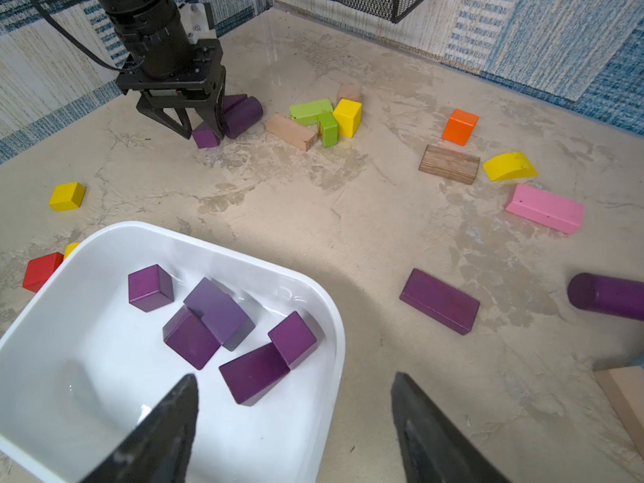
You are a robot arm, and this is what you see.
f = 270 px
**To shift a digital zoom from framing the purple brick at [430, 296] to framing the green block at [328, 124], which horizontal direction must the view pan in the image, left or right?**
left

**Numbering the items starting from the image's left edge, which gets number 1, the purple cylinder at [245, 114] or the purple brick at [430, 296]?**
the purple cylinder

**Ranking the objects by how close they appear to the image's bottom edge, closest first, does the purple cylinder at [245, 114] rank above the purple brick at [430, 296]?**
no

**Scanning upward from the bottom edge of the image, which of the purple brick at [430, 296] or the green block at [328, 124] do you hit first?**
the purple brick

